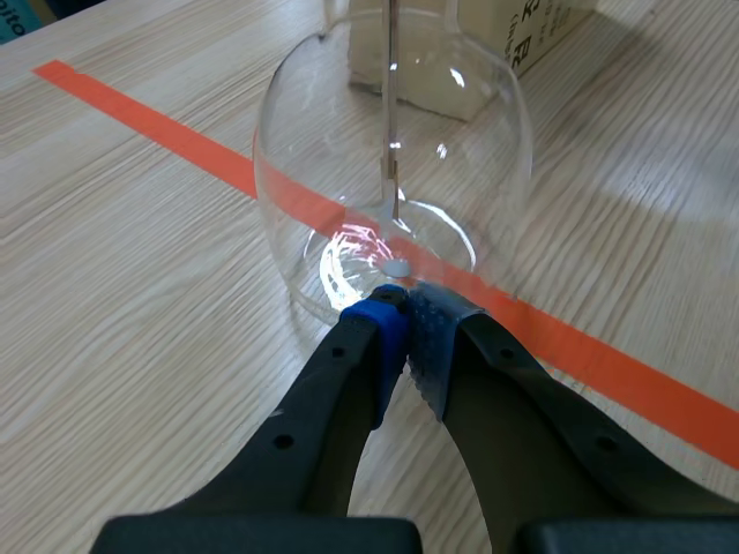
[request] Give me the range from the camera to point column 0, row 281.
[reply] 21 centimeters
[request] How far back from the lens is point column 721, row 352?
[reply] 17 centimeters
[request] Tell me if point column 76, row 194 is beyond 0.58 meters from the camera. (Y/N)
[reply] N
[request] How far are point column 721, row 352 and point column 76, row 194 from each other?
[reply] 30 centimeters
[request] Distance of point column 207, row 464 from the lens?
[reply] 15 centimeters
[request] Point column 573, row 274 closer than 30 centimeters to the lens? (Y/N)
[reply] Y
